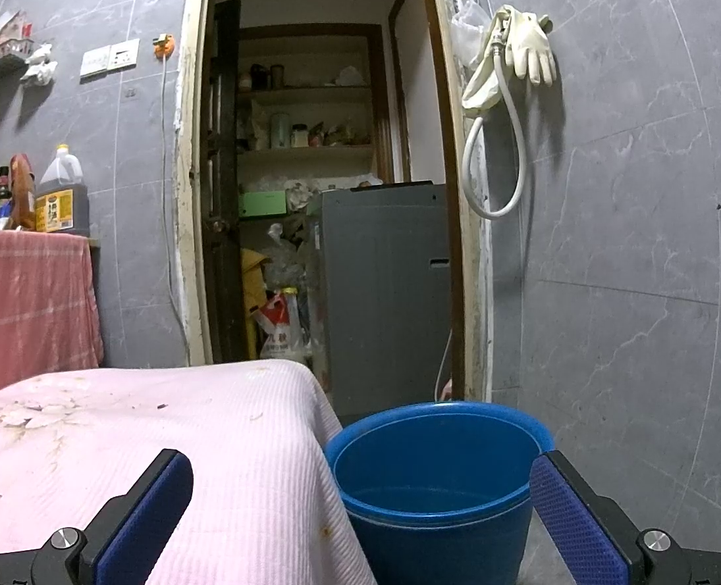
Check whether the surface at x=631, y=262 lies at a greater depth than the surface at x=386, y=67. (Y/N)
N
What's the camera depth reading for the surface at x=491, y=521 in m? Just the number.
0.303
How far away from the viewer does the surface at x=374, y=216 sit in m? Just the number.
1.320
